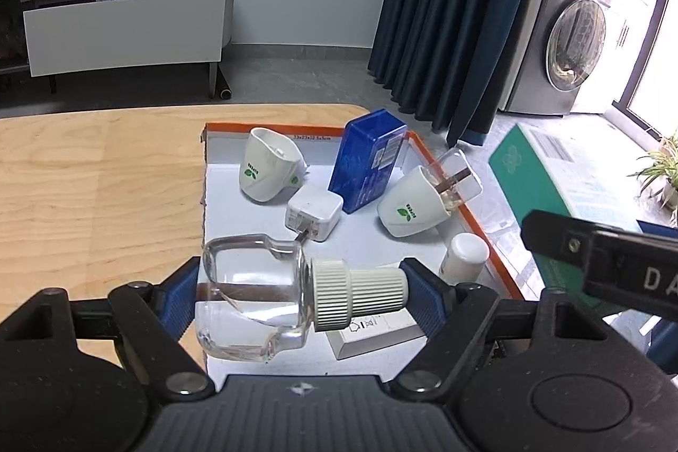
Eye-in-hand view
Input: Which side of the small white bottle @ column 463, row 255, right or left in the camera view, faces away from the white charger? Return JSON.
Output: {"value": "right"}
Input: To reach the TV cabinet @ column 120, row 24 from the image centre, should the gripper move away from or towards the image's right edge? Return JSON.
Output: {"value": "away from"}
Input: If each half of the frame held a separate inventory, which half's inventory, right or left, would contain the small white bottle @ column 463, row 255? Return JSON.
Output: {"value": "right"}
